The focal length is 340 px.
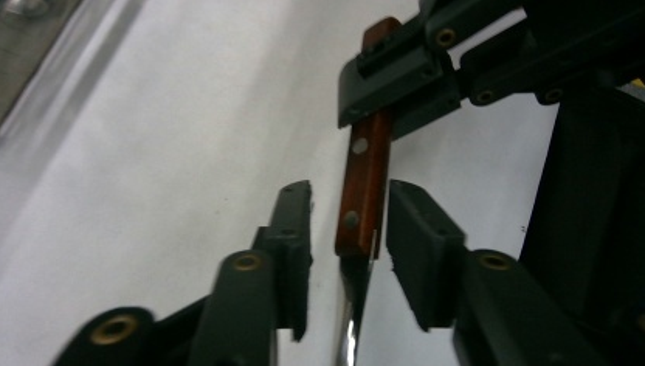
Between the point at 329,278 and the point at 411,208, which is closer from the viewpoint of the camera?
the point at 411,208

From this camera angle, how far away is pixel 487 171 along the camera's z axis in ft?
0.564

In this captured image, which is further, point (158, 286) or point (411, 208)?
point (158, 286)

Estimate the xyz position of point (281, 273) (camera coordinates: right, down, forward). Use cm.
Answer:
(-0.9, 2.0, 7.3)

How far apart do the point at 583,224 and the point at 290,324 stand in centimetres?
17.3

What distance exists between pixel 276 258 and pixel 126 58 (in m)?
0.142

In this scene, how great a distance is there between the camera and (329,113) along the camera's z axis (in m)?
0.167

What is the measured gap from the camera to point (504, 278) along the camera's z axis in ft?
0.208

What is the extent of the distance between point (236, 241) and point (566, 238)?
0.543 feet

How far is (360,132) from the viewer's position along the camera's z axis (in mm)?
123

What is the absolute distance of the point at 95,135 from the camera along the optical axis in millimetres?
152

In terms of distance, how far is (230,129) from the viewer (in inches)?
6.29

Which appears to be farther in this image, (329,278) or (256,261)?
(329,278)

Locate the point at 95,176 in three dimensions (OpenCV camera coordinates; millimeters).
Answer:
(-101, -3, 149)

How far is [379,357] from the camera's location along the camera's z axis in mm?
151

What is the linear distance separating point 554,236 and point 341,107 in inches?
5.26

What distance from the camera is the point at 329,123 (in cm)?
16.6

